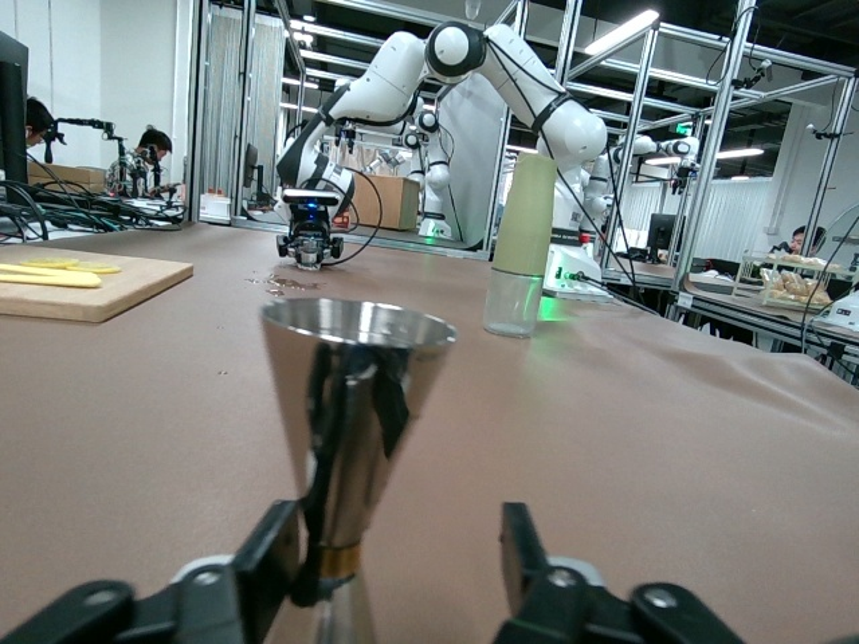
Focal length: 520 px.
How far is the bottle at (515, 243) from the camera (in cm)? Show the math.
Real size ≈ 6.8 cm
Opposite edges: (496, 240), (548, 250)
Size in pixels = √((548 − 496)² + (250 − 240)²) = 53 px
Distance from the camera = focal length × real size ÷ size in pixels = 520 × 6.8 ÷ 53 = 66.7 cm
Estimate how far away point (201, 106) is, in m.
1.63
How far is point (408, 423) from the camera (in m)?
0.11
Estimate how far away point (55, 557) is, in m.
0.19
